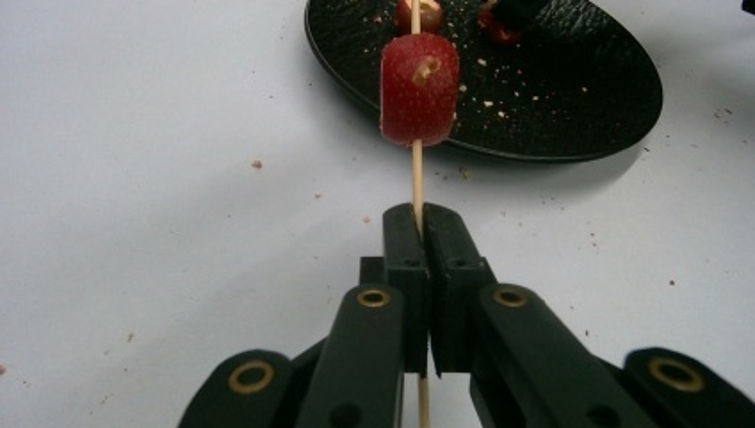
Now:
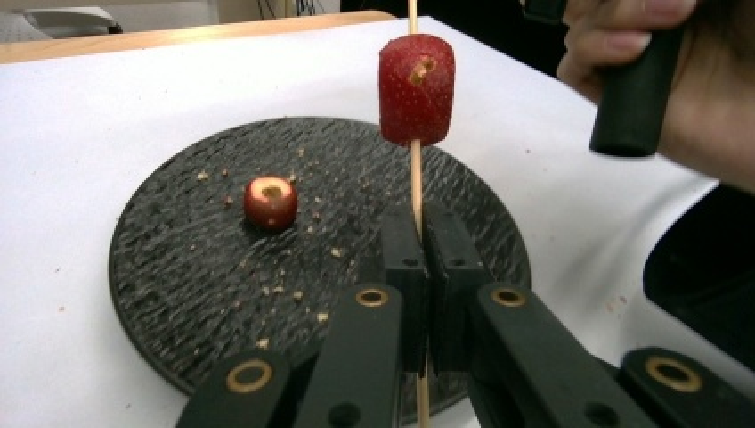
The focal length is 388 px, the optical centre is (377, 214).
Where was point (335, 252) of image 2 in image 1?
[480, 62]
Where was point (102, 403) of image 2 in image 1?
[333, 156]
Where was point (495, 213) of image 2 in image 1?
[616, 33]
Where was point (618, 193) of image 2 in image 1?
[716, 32]
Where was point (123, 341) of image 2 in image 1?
[329, 120]
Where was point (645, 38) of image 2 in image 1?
out of view
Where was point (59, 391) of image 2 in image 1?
[298, 147]
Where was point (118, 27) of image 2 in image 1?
out of view
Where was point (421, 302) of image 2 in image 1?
on the gripper
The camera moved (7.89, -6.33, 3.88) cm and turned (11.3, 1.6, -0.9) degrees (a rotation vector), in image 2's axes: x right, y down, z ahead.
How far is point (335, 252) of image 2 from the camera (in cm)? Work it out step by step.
In image 1: (480, 62)
Lens distortion: small
Corrected for the turn = (480, 62) rotated by (-11.3, -1.6, 0.9) degrees = (465, 147)
Disparity in x = 465 - 335 = 130 px
Pixels from centre = 465 - 377 = 88 px
Depth = (focal length * move right - pixels from centre * move ahead) / disparity = (388 * 7.89 - 88 * 3.88) / 130 = (3061.32 - 341.44) / 130 = 2719.88 / 130 = 20.9 cm
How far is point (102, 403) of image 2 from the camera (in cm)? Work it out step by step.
In image 1: (333, 156)
Lens distortion: small
Corrected for the turn = (333, 156) rotated by (-11.3, -1.6, 0.9) degrees = (323, 232)
Disparity in x = 323 - 102 = 221 px
Pixels from centre = 323 - 377 = -54 px
Depth = (focal length * move right - pixels from centre * move ahead) / disparity = (388 * 7.89 - (-54) * 3.88) / 221 = (3061.32 - (-209.52)) / 221 = 3270.84 / 221 = 14.8 cm
